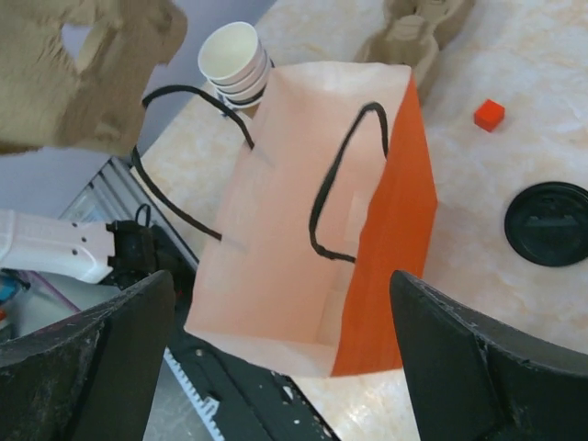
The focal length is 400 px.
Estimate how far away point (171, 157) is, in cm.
72.2
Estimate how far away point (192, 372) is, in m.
0.56
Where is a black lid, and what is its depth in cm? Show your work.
Location: (556, 213)
Edge pixels: (555, 182), (555, 266)
Span in pixels = 266 - 182 = 84 px
Actual span ≈ 9.1 cm
Depth = focal length · actual span / span in pixels = 400 · 9.1 / 84 = 43.3 cm
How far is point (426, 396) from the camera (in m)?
0.11
